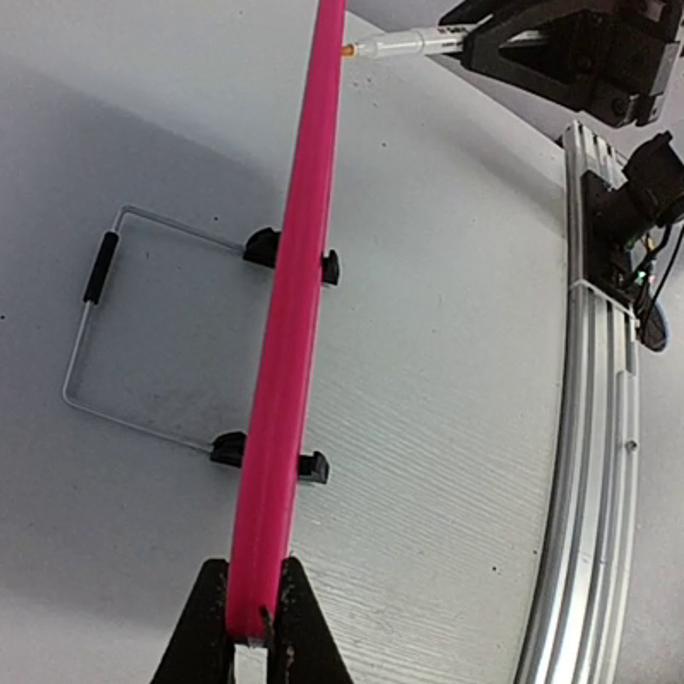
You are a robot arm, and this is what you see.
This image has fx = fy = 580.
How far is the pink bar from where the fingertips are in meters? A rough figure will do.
0.04 m
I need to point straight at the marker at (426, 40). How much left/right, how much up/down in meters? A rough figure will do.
right 0.06 m, then up 0.08 m
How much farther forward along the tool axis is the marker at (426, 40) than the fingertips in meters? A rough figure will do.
0.15 m
